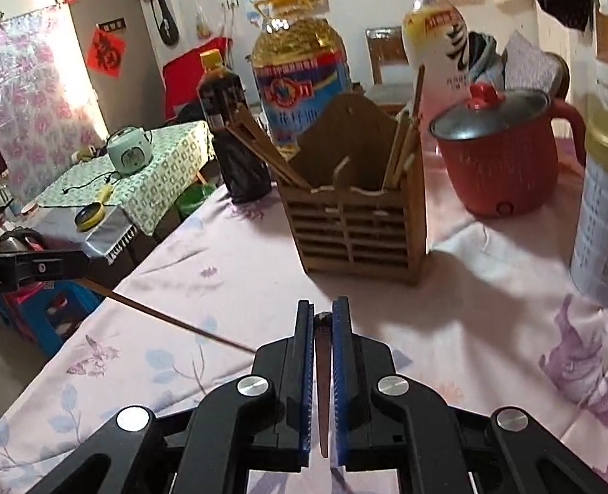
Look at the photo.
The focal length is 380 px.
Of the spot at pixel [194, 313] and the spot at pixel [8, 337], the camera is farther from the spot at pixel [8, 337].
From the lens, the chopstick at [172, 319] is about 445mm away.
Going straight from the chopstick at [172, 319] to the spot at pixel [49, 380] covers 190mm.
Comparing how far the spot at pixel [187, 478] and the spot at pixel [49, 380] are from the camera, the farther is the spot at pixel [49, 380].
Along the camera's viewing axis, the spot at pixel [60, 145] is 2138mm out.
